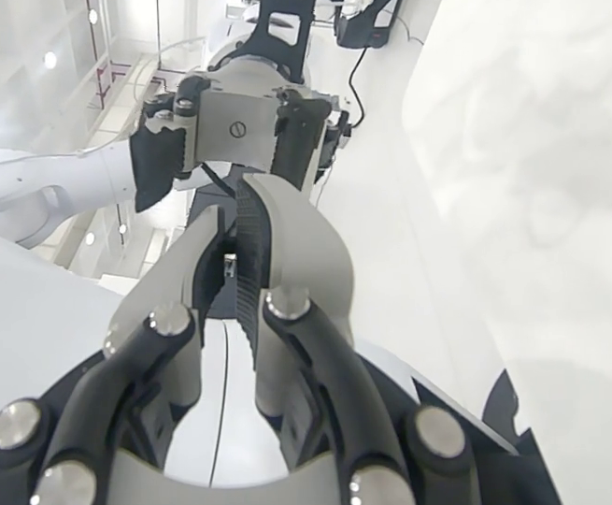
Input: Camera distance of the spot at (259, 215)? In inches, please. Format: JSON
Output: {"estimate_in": 4}
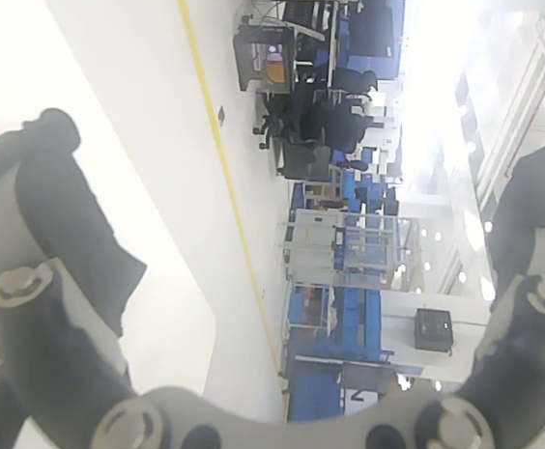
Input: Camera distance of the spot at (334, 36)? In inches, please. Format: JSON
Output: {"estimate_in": 130}
